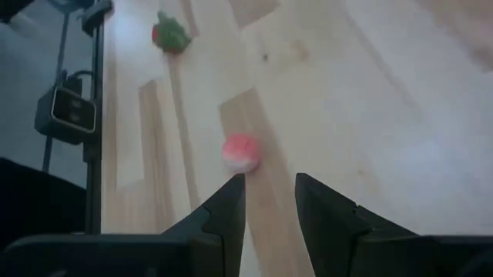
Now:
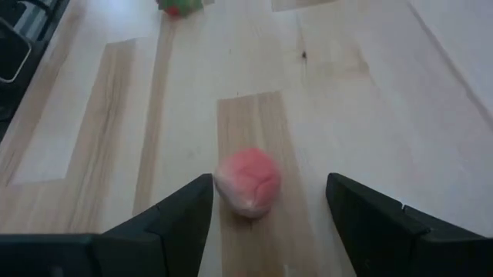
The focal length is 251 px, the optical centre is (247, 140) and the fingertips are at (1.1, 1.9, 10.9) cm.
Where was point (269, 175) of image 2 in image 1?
[257, 146]
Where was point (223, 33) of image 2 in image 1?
[210, 56]
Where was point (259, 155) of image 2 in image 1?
[250, 136]
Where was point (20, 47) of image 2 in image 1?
[90, 108]
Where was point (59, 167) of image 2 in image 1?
[138, 171]
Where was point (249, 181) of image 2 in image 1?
[243, 151]
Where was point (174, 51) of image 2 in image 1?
[182, 79]
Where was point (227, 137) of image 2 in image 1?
[229, 128]
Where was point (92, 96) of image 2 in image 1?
[142, 125]
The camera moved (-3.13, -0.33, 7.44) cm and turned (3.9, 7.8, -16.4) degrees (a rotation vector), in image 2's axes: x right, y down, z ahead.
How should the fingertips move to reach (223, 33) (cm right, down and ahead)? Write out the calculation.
Same point in image 1: (210, 56)
Lens distortion: small
With the camera's turn undone = (210, 56) rotated by (-3.9, -7.8, 16.4) degrees = (199, 61)
Parallax in y = 61 - 33 = 28 px
Pixels from centre = 61 - 140 = -79 px
Depth = (focal length · move down - pixels from centre · move ahead) / parallax = (251 · (-0.33) - (-79) · 7.44) / 28 = (-82.83 - (-587.76)) / 28 = 504.93 / 28 = 18.0 cm
Right of the camera = (x - centre x) · depth / focal length = (223 - 247) · 18.0 / 251 = -1.7 cm
Down from the camera = (y - centre y) · depth / focal length = (33 - 140) · 18.0 / 251 = -7.7 cm
Offset = (right, down, depth) - fingertips = (-1.7, -7.7, 18.0) - (1.1, 1.9, 10.9) = (-2.8, -9.6, 7.1) cm
If I closed now, would that point be between the fingertips? no
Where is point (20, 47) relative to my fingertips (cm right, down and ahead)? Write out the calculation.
Same point in image 1: (90, 108)
Lens distortion: small
With the camera's turn undone = (90, 108) rotated by (-3.9, -7.8, 16.4) degrees = (56, 71)
Parallax in x = 56 - 20 = 36 px
Pixels from centre = 56 - 247 = -191 px
Depth = (focal length · move right - pixels from centre · move ahead) / parallax = (251 · (-3.13) - (-191) · 7.44) / 36 = (-785.63 - (-1421.04)) / 36 = 635.41 / 36 = 17.7 cm
Right of the camera ≈ -16.2 cm
Down from the camera ≈ -6.6 cm
Offset = (right, down, depth) - fingertips = (-16.2, -6.6, 17.7) - (1.1, 1.9, 10.9) = (-17.3, -8.5, 6.8) cm
If I closed now, would that point be between the fingertips? no
